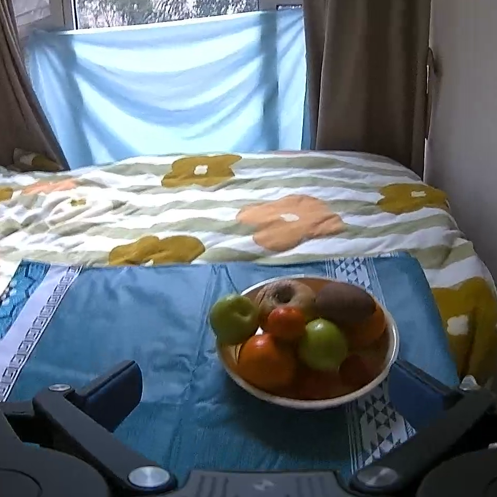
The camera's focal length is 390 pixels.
Operator: How far apart are the bowl located at (382, 352) and the tangerine located at (266, 364) in real space, point to point?
Robot: 13.6 cm
Operator: How wide must the gripper open to fit around the tangerine located at (266, 364)?
Robot: 6.0 cm
Operator: Could you estimate how far the tangerine located at (266, 364) is from the camera?
Robot: 36.3 cm
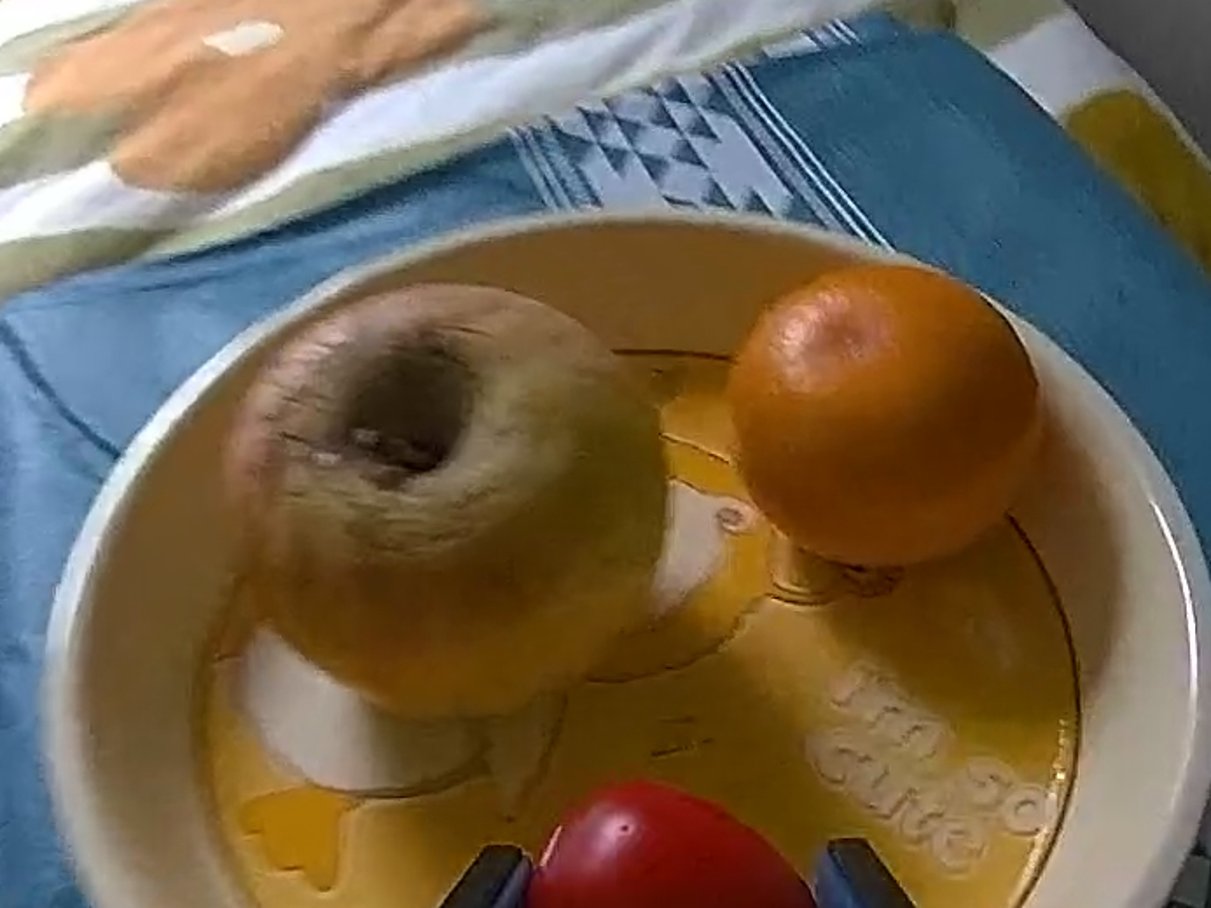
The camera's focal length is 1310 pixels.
Operator: How far apart are the large orange located at (879, 392) and the flowered quilt located at (191, 28) in real space, point to point?
Robot: 72.8 cm
Operator: How wide must the gripper open to fit around the large orange located at (879, 392)?
Robot: 5.6 cm
Operator: Could you estimate how far the large orange located at (879, 392) is from the camera?
Robot: 22.4 cm
